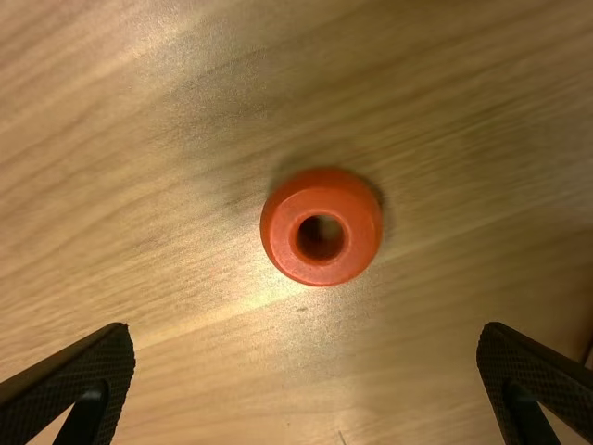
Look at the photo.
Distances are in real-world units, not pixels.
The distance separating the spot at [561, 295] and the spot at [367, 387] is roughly 3.7 inches.
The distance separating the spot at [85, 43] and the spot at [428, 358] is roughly 7.3 inches.
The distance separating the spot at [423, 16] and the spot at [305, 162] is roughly 2.4 inches.
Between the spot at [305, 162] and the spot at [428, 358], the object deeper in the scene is the spot at [428, 358].
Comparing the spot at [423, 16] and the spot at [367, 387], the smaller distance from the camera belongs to the spot at [423, 16].
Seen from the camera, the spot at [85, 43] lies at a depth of 4.9 inches.
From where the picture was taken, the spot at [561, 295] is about 5.8 inches away.
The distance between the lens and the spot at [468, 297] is 5.9 inches.
